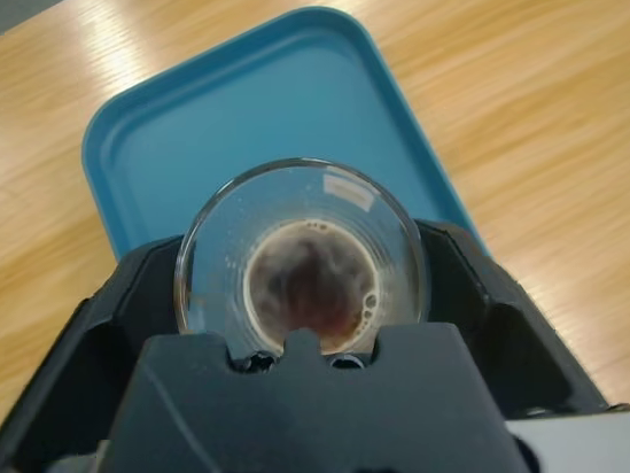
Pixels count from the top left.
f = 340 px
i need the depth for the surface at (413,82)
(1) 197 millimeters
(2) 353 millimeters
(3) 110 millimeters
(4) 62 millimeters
1
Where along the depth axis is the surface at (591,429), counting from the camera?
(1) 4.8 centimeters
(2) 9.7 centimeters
1
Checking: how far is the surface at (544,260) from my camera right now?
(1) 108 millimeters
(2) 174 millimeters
2
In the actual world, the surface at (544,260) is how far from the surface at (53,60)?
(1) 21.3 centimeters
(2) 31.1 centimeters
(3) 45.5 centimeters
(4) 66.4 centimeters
2
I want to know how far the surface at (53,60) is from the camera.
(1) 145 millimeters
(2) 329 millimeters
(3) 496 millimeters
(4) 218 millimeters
4
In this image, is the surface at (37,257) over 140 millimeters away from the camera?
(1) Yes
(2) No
1
